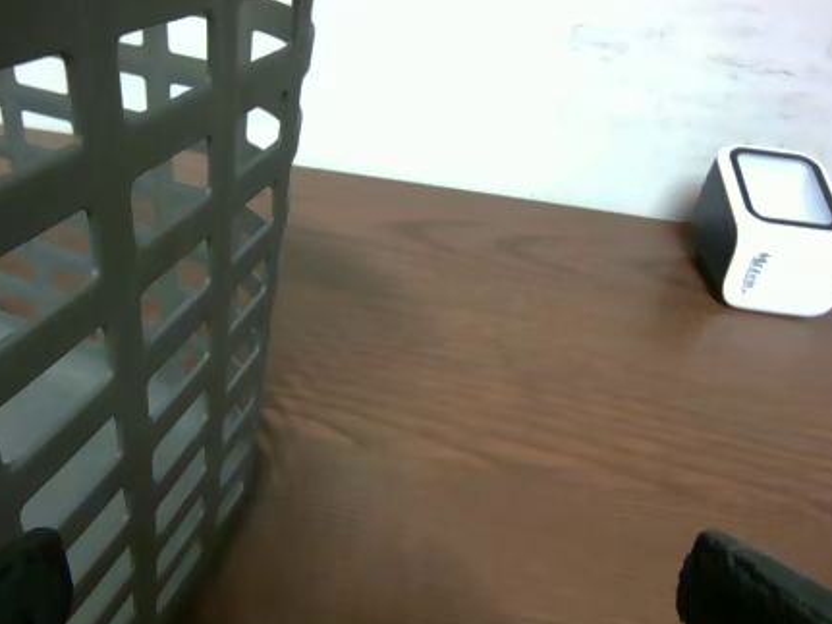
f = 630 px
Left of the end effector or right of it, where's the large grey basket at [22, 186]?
left
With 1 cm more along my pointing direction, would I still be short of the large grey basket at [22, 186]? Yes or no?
yes
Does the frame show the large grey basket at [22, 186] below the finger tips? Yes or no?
no
